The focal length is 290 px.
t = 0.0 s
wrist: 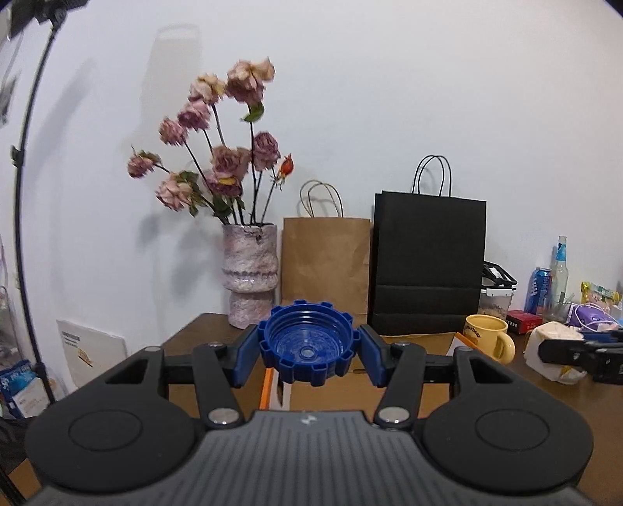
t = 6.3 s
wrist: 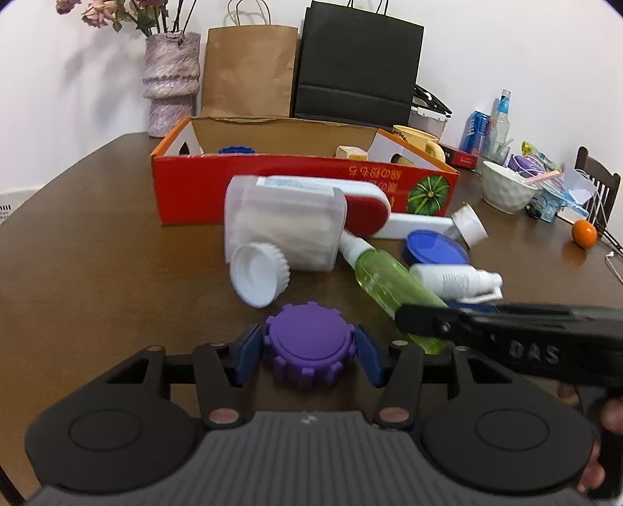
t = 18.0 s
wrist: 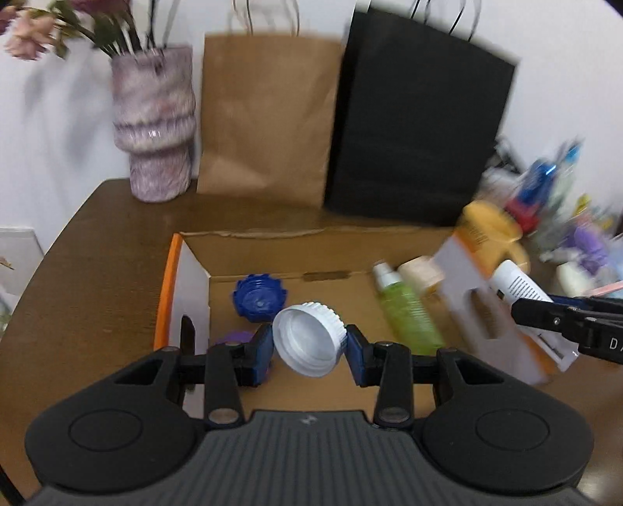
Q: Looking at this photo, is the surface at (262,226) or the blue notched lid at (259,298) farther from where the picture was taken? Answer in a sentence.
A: Out of the surface at (262,226) and the blue notched lid at (259,298), the one further from the camera is the surface at (262,226).
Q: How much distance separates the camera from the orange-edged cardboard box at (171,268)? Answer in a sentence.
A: From where the picture was taken, the orange-edged cardboard box at (171,268) is about 226 mm away.
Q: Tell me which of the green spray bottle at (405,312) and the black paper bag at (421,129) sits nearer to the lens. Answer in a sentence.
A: Looking at the green spray bottle at (405,312) and the black paper bag at (421,129), what sits nearer the lens is the green spray bottle.
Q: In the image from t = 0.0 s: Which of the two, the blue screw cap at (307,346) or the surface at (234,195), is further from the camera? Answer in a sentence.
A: Between the blue screw cap at (307,346) and the surface at (234,195), the more distant from the lens is the surface at (234,195).
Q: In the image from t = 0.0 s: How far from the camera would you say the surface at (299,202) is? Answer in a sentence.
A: From where the picture was taken, the surface at (299,202) is about 707 mm away.
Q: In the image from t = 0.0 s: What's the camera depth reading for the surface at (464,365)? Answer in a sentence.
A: The surface at (464,365) has a depth from the camera of 81 mm.
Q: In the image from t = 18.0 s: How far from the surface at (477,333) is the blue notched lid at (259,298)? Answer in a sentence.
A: As the crow flies, the blue notched lid at (259,298) to the surface at (477,333) is 247 mm.
